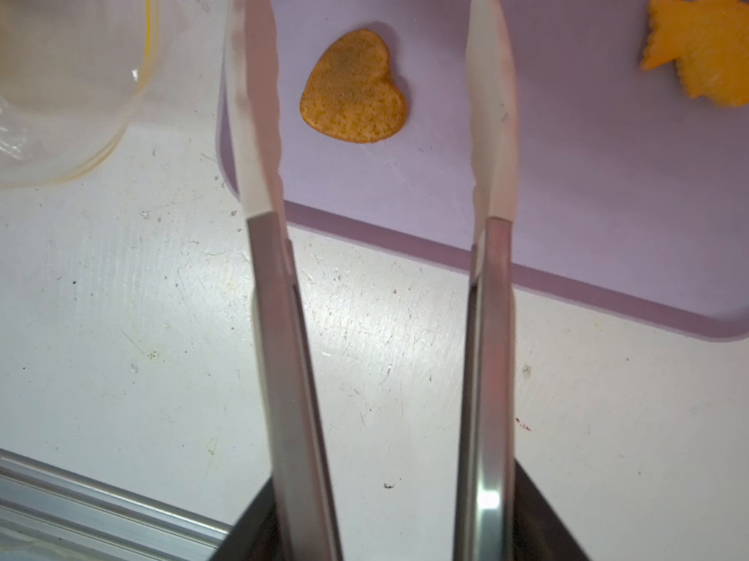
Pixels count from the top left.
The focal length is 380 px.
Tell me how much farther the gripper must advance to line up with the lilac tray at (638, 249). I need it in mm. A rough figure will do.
128
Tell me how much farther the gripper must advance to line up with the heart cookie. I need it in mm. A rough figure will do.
147
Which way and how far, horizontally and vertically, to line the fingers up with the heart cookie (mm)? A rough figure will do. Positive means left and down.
27, -75
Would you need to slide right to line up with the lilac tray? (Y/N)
Y
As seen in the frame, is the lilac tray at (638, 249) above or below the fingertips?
above
